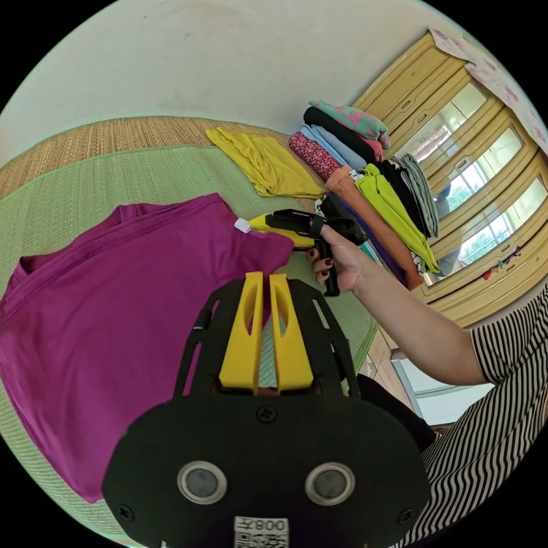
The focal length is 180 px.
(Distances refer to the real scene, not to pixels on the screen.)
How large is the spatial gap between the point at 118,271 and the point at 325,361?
0.29m

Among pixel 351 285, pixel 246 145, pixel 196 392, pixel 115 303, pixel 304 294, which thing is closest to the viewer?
pixel 196 392

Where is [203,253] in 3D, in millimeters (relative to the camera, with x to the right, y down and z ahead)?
(-123, -37, 295)

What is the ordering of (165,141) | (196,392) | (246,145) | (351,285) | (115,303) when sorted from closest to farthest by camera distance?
(196,392) → (115,303) → (351,285) → (165,141) → (246,145)

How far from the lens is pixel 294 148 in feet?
2.60

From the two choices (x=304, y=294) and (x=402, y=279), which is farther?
(x=402, y=279)

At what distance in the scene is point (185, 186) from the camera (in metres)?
0.35

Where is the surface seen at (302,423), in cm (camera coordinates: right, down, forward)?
(0.9, 4.6, 4.3)

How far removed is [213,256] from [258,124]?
0.91 meters

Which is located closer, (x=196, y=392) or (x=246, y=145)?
(x=196, y=392)

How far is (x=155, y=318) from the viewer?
0.690 ft

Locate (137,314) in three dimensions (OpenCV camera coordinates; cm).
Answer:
(-18.8, 5.4, 19.8)

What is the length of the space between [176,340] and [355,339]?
386 millimetres

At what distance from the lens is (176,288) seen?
24.5 cm

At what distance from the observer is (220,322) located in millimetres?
83

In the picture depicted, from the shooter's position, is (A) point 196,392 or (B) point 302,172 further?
(B) point 302,172

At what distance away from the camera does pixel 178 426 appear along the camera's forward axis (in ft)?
0.13

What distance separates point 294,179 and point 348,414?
67.2 cm

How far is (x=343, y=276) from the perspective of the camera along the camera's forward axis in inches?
10.67

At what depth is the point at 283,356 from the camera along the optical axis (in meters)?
0.07

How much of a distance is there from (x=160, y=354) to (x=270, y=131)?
111.1 centimetres

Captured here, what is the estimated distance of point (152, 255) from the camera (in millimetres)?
246

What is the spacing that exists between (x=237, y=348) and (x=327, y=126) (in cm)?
101.1
